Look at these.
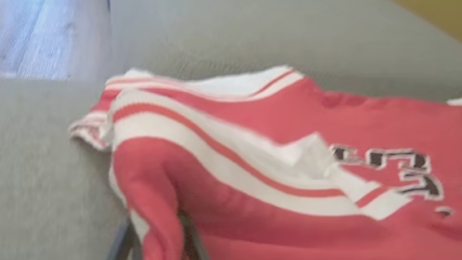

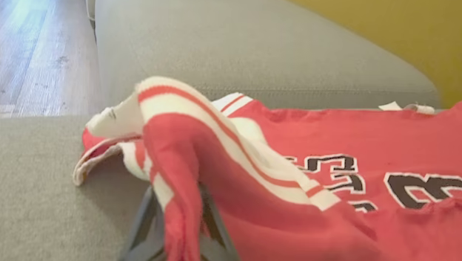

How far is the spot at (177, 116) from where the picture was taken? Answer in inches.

3.7

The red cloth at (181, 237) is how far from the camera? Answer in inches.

3.1

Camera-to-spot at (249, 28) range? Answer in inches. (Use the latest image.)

27.2

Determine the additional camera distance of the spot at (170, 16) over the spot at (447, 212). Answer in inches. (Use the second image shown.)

18.6

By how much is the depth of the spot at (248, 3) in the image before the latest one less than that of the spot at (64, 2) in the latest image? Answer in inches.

59.7

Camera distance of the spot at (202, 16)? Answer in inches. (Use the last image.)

28.7

